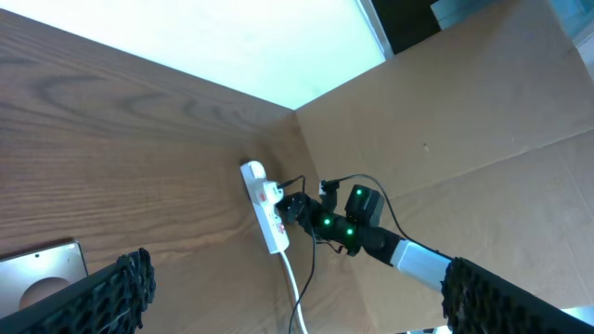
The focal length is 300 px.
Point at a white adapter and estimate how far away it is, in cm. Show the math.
Location: (266, 195)
Edges: (255, 162), (286, 248)
Span in the image = √((286 - 255)² + (248 - 162)²) = 91 px
Real span ≈ 20.2 cm
Depth = focal length · real span / span in the image = 300 · 20.2 / 91 = 66.6 cm
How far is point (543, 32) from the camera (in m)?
0.757
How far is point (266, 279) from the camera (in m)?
0.603
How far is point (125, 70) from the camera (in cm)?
48.4
